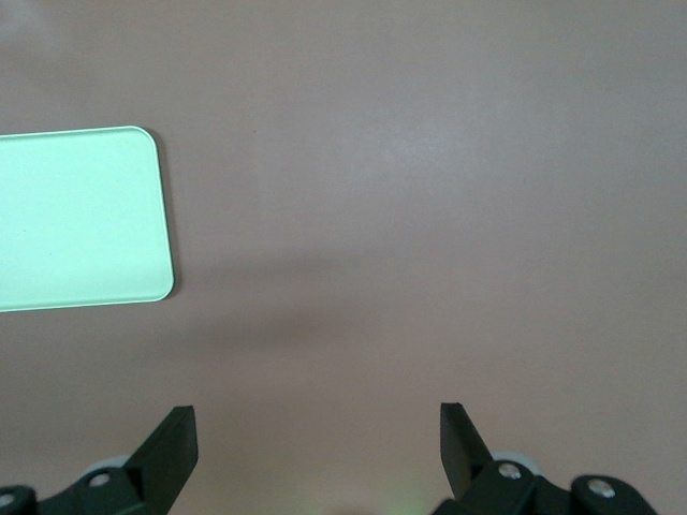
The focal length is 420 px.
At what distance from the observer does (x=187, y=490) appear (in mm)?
708

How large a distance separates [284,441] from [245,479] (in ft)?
0.326

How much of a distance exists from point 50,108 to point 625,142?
85.7cm

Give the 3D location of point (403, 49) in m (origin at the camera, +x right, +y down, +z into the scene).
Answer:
(0.082, -0.302, 0.596)

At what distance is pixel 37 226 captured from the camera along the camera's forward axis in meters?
0.634

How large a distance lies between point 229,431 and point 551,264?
1.928 feet

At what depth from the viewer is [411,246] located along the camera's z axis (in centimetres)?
64.1

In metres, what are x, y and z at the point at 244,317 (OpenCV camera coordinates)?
(-0.162, 0.092, 0.660)

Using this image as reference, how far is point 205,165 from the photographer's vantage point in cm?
62.4

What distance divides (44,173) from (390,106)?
1.738 feet

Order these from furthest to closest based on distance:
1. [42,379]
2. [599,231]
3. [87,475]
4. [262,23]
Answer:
[42,379] > [599,231] > [262,23] > [87,475]

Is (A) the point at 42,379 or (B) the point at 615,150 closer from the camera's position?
(B) the point at 615,150

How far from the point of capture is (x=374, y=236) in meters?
0.639

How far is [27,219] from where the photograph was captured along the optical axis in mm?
632

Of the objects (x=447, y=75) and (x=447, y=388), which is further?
(x=447, y=388)

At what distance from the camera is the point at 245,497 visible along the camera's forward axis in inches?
27.91

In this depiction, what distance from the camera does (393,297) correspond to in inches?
25.72
